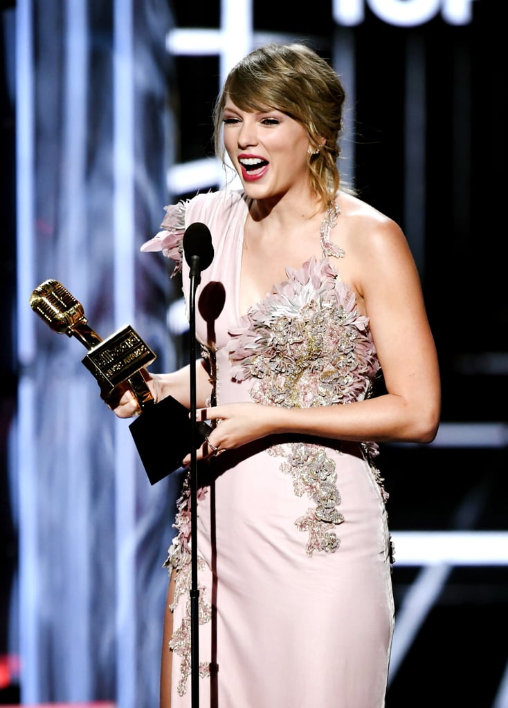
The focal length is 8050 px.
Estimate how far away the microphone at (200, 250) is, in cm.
1223.1
